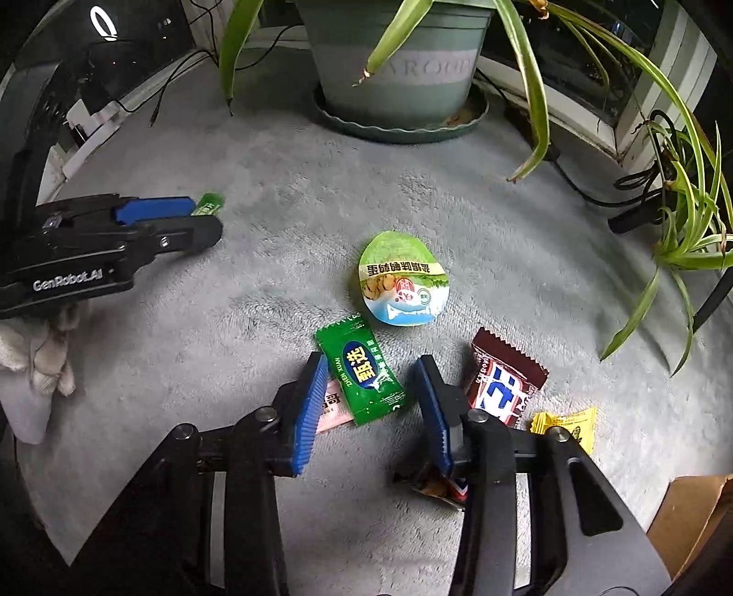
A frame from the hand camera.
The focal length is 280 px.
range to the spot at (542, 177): 17.2 cm
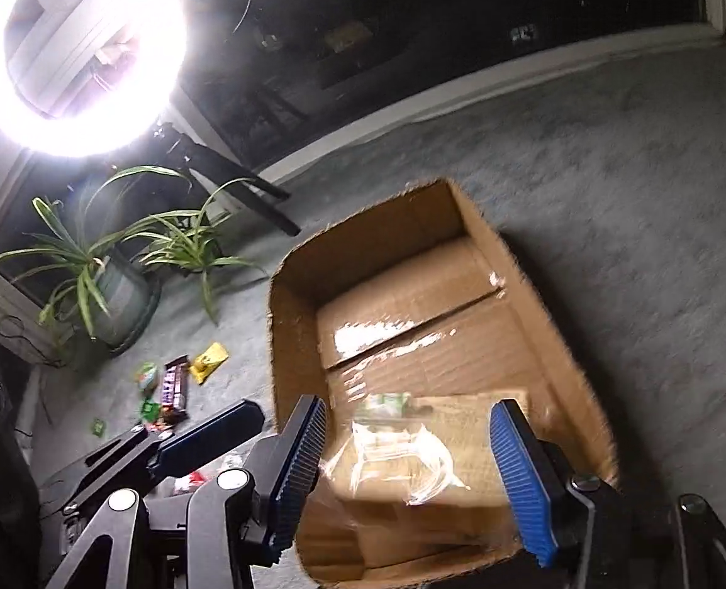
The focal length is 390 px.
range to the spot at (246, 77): 46.2 cm
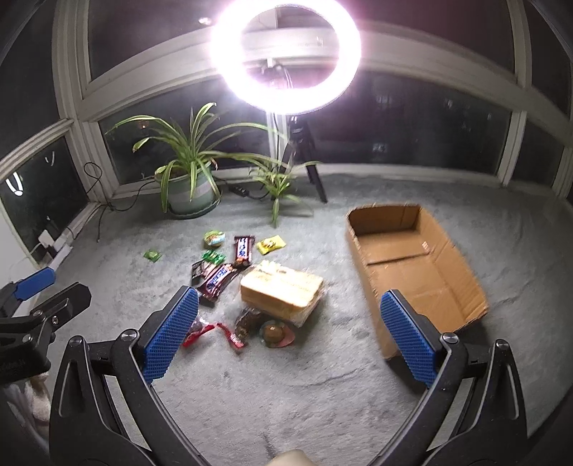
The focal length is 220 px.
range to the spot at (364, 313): 29.5 cm
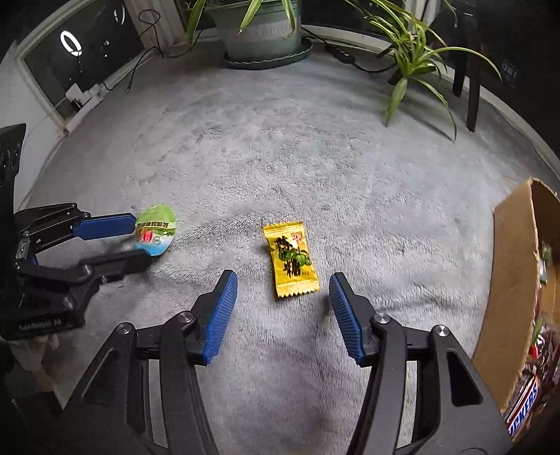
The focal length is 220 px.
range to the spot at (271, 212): 16.0 cm
